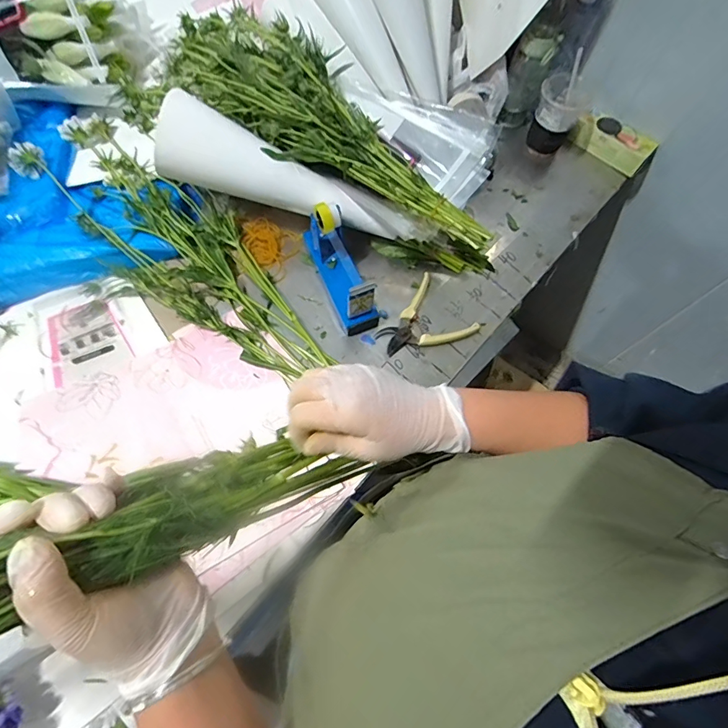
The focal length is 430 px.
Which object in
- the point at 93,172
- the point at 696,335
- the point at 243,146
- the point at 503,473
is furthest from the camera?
the point at 696,335

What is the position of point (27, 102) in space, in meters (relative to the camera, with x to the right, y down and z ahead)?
(-0.633, -0.491, 0.812)

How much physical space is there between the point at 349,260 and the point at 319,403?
42.9cm

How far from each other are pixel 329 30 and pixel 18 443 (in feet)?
2.693

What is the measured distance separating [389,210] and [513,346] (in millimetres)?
796

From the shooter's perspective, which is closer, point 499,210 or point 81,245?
point 81,245

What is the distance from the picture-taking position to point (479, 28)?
76.3 centimetres

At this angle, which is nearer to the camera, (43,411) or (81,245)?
(43,411)

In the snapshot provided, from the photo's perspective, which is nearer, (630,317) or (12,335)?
(12,335)

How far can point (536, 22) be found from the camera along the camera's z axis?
683 mm

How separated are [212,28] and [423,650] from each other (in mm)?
968

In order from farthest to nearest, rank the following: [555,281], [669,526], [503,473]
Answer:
[555,281] > [503,473] > [669,526]

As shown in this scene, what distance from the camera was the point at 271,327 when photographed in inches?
27.36

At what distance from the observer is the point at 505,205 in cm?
78.1

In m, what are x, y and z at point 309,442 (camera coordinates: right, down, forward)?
(-0.043, 0.062, 0.340)

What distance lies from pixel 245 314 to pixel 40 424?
32.6 centimetres

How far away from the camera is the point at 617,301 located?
1002 mm

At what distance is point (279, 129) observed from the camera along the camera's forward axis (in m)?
0.663

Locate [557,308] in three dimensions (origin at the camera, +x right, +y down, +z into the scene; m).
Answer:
(0.508, -0.146, 1.135)

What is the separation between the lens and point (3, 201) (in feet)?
2.373

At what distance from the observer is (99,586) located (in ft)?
0.736

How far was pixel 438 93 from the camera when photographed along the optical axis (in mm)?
746

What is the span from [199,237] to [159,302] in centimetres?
12.5
